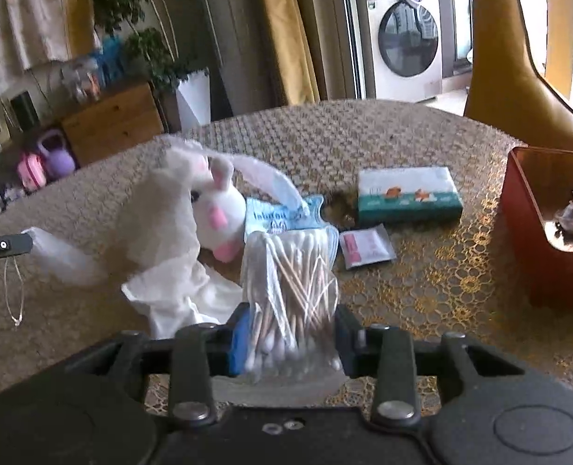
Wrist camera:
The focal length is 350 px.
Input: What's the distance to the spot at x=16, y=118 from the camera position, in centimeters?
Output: ~147.2 centimeters
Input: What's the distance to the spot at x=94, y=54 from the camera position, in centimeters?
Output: ~150.4 centimeters
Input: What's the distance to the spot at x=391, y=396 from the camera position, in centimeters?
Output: ~6.0 centimeters
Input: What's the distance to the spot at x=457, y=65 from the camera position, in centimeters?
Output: ~204.5 centimeters
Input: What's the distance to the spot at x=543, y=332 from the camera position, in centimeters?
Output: ~22.4 centimeters
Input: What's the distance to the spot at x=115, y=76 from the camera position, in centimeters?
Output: ~167.3 centimeters
